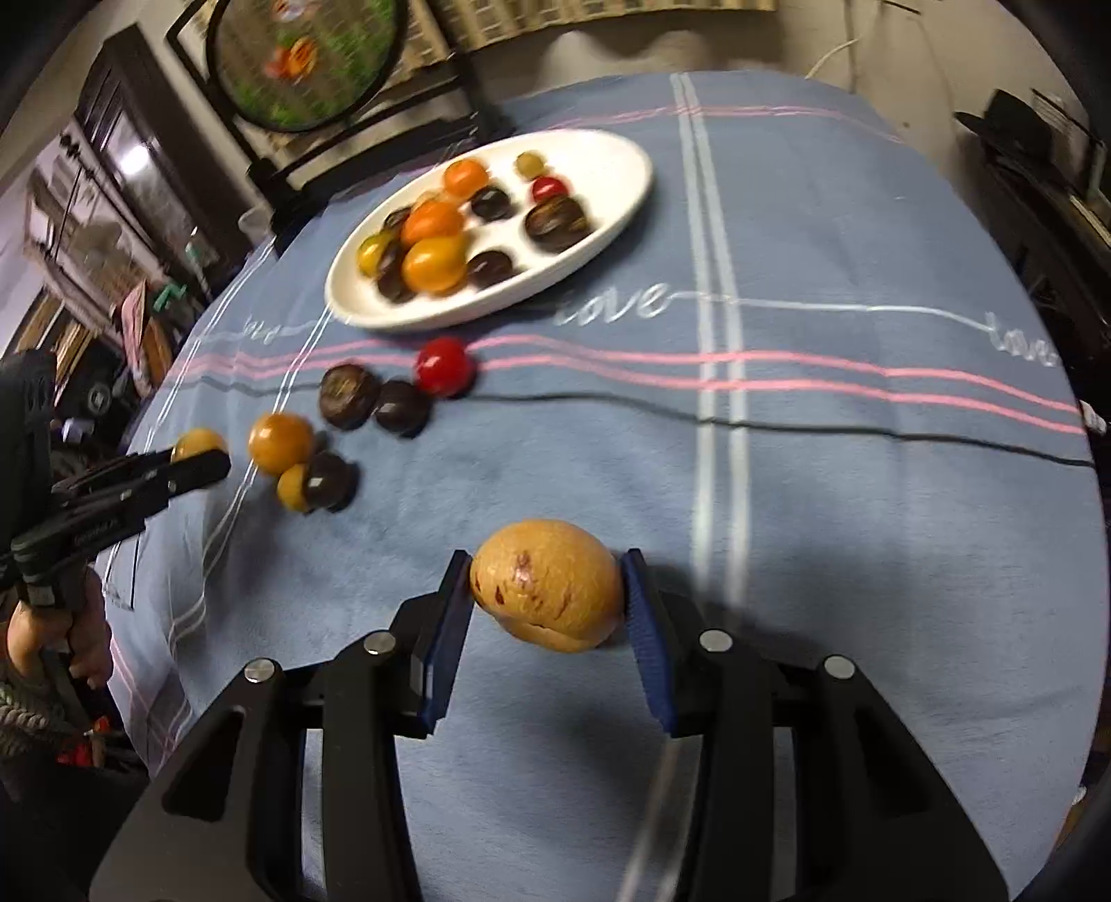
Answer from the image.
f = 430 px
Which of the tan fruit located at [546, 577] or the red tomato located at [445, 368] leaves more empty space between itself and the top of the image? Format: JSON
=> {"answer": "the tan fruit"}
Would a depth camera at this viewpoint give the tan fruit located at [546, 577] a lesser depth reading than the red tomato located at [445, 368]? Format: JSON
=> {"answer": "yes"}
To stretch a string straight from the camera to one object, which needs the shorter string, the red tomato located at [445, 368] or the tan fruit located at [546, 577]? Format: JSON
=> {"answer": "the tan fruit"}
